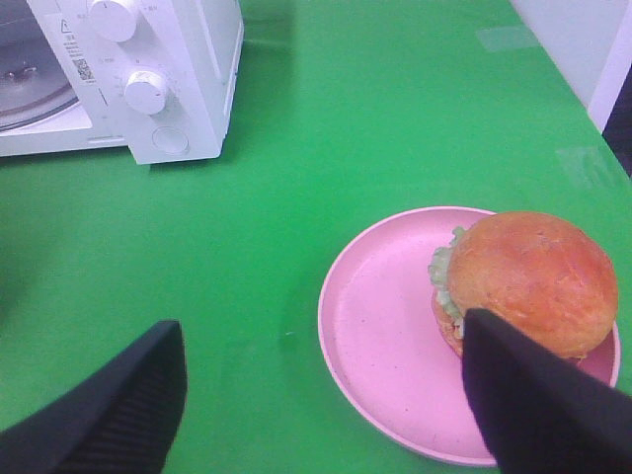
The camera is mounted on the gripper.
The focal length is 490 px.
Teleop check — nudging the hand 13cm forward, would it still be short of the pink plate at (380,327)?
Yes

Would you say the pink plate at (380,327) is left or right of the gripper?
right

